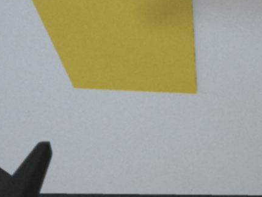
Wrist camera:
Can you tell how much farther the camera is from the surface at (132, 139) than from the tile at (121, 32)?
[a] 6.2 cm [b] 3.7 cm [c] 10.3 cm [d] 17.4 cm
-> [c]
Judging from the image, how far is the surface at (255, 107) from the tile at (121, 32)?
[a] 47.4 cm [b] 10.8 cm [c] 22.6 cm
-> [b]
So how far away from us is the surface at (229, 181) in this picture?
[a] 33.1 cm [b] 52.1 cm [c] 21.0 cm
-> [a]
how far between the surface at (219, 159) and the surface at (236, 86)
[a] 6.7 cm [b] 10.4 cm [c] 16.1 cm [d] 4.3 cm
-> [b]
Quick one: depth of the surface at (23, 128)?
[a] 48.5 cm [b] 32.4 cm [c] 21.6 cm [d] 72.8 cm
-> [b]
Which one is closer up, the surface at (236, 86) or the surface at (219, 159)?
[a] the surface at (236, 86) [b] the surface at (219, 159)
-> [a]
